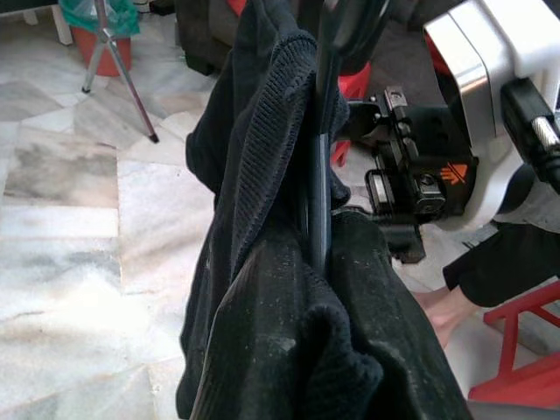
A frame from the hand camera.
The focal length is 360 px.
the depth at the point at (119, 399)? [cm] 75.2 cm.
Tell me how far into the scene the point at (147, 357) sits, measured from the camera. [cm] 81.9 cm.
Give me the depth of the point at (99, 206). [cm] 106.4 cm.
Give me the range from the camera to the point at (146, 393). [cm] 77.1 cm.
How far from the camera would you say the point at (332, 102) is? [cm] 7.5 cm.
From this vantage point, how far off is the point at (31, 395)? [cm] 72.7 cm.
